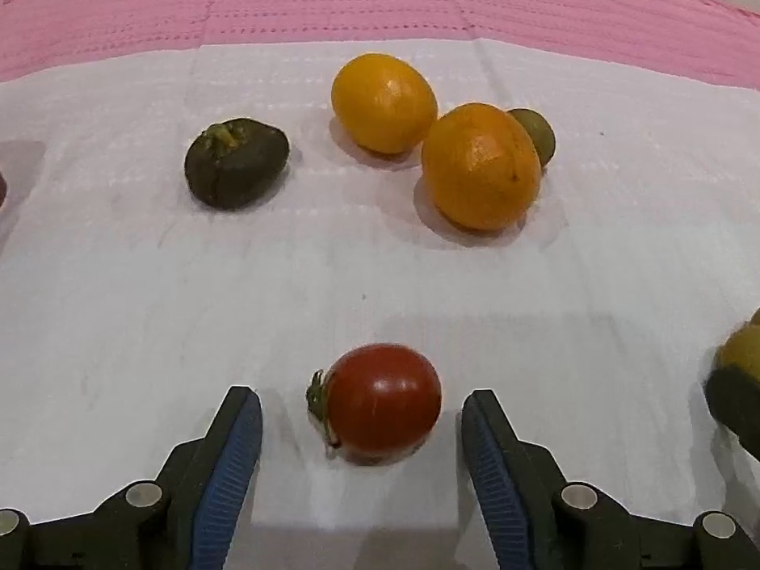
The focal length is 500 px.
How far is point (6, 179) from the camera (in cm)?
17.2
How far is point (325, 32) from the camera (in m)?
0.238
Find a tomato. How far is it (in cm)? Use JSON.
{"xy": [375, 405], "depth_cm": 10.8}
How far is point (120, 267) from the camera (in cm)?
15.0
